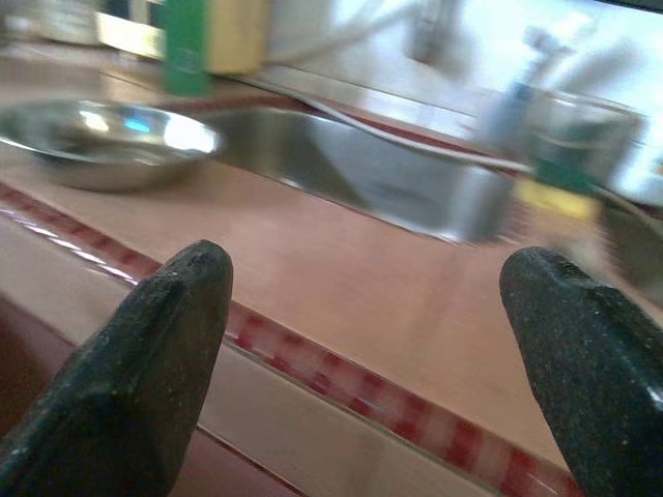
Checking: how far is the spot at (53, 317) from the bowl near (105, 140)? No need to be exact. 16 centimeters.
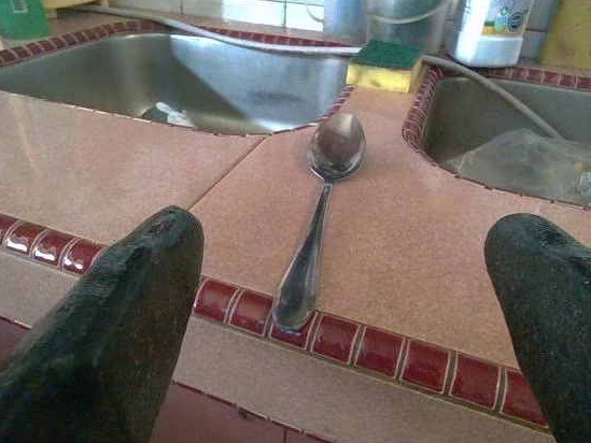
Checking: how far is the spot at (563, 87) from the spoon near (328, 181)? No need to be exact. 40 centimeters.
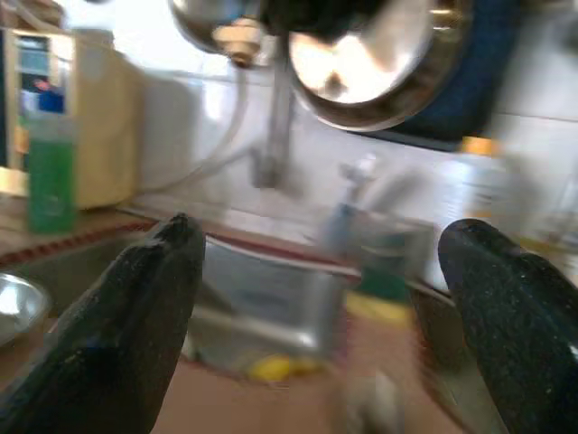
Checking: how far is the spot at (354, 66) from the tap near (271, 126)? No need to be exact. 17 centimeters.
